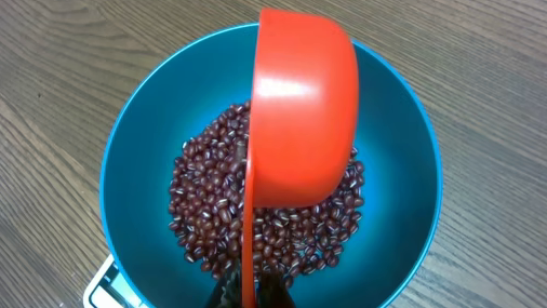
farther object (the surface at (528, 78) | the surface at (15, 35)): surface at (15, 35)
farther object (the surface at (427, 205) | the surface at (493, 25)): surface at (493, 25)
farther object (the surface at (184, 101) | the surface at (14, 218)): surface at (14, 218)
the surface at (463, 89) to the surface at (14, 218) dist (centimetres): 38.3
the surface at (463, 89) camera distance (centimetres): 28.6
